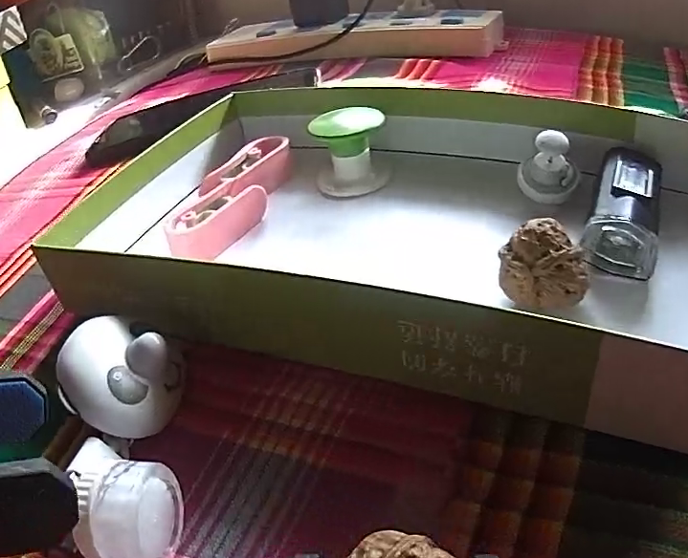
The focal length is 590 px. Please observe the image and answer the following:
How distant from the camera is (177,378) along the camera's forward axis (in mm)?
173

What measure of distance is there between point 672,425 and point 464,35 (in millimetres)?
370

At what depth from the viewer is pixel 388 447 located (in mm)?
151

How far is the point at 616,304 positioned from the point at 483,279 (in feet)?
0.15

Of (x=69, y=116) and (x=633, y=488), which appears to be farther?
(x=69, y=116)

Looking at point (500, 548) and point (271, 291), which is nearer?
point (500, 548)

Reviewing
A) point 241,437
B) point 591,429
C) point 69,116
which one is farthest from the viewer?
point 69,116

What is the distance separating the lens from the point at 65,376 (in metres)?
0.15

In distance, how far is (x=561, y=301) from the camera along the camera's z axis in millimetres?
166

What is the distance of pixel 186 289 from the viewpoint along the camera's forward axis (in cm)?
18.1

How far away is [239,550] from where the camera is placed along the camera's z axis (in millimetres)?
133

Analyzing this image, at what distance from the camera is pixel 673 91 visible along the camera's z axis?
0.35m

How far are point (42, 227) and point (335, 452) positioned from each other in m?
0.26

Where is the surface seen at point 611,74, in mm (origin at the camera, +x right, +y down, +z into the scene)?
(186, -159, 381)

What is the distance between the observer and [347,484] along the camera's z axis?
0.14 metres

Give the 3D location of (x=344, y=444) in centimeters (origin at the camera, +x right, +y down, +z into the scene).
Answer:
(0.0, 4.4, 15.4)

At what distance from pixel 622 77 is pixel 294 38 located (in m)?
0.26

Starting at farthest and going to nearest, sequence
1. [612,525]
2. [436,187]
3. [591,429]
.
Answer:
[436,187] → [591,429] → [612,525]

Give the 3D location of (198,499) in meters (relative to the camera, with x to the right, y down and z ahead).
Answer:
(-0.040, 0.058, 0.148)

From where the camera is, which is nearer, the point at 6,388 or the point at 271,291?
the point at 6,388

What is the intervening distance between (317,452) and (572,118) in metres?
0.18

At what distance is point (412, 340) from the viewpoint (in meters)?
0.15

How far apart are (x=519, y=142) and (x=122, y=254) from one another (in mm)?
172
